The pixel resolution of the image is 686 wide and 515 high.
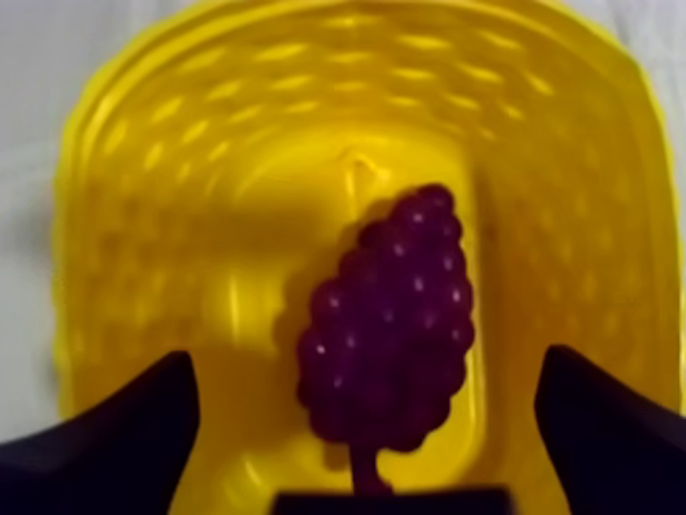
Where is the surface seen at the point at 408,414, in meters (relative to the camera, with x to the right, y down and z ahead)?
(0.026, 0.062, 0.203)

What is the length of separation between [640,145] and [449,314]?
10.0 cm

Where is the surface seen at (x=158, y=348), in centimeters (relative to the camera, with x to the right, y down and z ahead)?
(-7.4, 3.6, 20.2)

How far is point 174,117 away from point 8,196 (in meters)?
0.155

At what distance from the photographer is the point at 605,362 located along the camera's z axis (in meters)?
0.180

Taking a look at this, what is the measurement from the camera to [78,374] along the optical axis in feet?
0.476

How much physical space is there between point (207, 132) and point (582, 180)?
0.153m

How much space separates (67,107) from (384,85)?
0.186m

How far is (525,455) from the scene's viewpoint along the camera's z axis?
225 mm

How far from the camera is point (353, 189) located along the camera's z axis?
0.255 m

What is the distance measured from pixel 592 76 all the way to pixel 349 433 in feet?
0.532

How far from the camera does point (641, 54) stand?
0.834 ft

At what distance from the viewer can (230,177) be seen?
25.0cm

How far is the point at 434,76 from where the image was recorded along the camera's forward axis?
206 mm

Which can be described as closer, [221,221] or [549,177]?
[549,177]

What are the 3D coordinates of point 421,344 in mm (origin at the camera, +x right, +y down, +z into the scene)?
(31, 34, 206)

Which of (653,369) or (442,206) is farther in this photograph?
(442,206)

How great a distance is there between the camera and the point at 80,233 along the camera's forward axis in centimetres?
15.4

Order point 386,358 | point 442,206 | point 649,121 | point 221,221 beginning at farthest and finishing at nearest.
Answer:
point 221,221 → point 442,206 → point 386,358 → point 649,121

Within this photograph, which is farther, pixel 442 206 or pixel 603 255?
pixel 442 206

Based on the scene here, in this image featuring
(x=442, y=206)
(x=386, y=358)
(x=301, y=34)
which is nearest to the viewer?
(x=301, y=34)

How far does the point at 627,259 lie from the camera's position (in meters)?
0.165

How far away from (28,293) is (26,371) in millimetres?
45
